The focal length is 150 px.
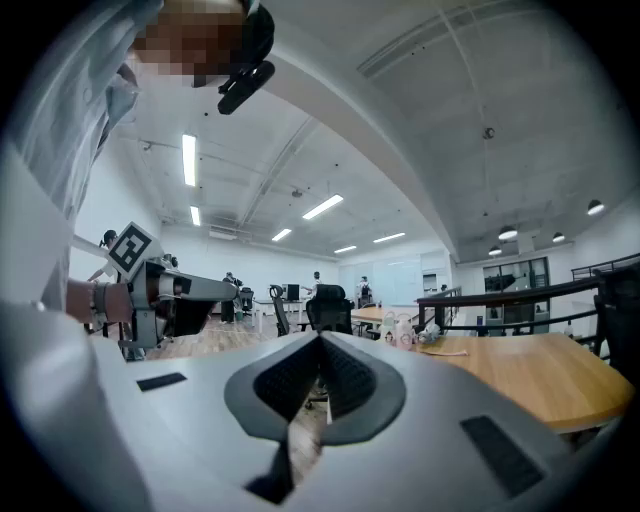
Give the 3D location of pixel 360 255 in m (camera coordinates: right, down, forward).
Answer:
(1.551, -0.030, 6.134)

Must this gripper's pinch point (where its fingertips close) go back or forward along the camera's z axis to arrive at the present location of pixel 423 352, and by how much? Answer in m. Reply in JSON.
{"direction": "forward", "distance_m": 0.525}

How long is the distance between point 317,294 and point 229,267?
15.634 ft

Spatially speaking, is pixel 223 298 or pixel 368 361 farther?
pixel 223 298

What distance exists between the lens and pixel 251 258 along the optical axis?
17.421 feet

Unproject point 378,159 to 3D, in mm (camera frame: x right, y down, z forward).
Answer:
(475, -836, 1118)

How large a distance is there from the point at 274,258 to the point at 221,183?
338.1cm

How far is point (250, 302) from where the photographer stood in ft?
14.427

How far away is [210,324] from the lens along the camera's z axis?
126.44 inches

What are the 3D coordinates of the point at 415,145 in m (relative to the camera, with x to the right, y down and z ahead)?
(1.614, -1.943, 2.024)

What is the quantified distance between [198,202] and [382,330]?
516.9 cm

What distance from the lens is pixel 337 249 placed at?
21.047 feet

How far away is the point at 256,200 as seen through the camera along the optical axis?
3.745m

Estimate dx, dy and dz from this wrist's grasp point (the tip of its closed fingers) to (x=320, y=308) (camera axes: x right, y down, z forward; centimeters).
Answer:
(-1.9, 43.1, 123.2)

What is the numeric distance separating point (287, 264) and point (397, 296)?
445.4 cm

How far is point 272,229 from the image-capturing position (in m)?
5.806

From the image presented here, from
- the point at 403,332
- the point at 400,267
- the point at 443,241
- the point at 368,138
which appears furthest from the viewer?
the point at 400,267

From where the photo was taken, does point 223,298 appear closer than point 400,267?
Yes

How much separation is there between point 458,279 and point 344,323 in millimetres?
6672

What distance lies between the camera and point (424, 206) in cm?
180.2

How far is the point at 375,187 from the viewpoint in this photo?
3.667 meters

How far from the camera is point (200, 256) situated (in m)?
4.320

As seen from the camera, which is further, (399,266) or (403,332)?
(399,266)

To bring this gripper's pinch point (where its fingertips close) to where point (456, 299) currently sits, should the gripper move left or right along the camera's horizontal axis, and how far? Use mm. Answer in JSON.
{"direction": "right", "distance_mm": 1038}

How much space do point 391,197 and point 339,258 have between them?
10.484 ft

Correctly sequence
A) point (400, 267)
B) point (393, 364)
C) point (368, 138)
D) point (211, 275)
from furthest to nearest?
point (400, 267) → point (211, 275) → point (368, 138) → point (393, 364)

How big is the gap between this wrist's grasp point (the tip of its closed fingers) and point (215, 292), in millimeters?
156
